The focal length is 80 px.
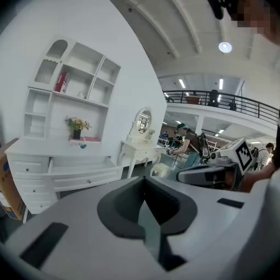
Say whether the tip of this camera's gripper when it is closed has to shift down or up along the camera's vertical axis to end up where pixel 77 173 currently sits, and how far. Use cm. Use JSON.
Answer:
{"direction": "down", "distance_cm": 17.3}

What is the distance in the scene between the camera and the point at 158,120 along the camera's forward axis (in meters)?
2.434

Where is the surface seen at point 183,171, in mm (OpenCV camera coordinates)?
(90, 67, 155)

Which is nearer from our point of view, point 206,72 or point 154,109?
point 154,109

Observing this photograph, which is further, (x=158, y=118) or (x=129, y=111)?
(x=158, y=118)

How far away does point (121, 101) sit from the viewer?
1.410m

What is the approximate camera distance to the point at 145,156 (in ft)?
5.313

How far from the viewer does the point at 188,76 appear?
10.921 feet

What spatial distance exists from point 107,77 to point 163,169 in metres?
1.957

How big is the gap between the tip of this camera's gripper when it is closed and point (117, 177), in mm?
714

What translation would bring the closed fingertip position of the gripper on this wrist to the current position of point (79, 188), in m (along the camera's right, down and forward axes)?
(-0.442, 0.291, 0.355)

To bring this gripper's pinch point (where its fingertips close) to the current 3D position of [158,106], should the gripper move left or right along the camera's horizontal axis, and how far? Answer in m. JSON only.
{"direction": "right", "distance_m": 0.529}

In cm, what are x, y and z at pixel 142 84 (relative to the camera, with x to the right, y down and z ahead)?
(4.4, -122.4, 160.6)

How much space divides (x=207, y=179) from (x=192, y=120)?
582.8cm

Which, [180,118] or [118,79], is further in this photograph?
[180,118]

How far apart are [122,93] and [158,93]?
1195 millimetres

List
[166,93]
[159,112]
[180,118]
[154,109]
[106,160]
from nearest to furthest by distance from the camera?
[106,160] → [154,109] → [159,112] → [166,93] → [180,118]

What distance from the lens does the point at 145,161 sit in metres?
2.497

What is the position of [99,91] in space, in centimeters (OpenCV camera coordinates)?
(-61.9, -73.4, 108.5)

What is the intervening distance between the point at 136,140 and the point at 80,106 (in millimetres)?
1201

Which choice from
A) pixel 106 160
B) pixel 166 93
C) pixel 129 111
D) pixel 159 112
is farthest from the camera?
pixel 166 93

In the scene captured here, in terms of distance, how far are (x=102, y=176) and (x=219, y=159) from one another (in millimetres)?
716

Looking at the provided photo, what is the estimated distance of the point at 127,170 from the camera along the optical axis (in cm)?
200.1

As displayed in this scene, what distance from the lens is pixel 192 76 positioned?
10.637 ft

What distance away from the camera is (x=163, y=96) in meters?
2.296

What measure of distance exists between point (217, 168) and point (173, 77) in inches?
214.85

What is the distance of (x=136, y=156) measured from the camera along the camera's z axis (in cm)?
144.5
